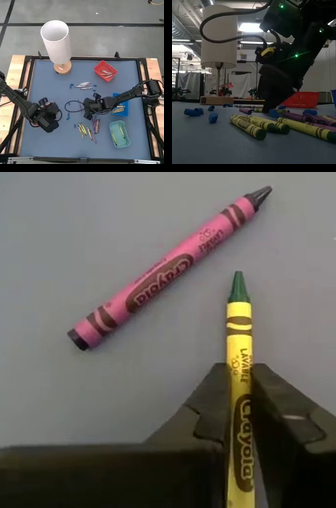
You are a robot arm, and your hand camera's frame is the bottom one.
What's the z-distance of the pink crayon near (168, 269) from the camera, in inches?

4.3 in

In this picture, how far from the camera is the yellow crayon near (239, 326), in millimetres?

105 mm

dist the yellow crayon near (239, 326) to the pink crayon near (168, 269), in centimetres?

3.1 cm

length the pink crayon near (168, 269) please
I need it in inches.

3.5 in

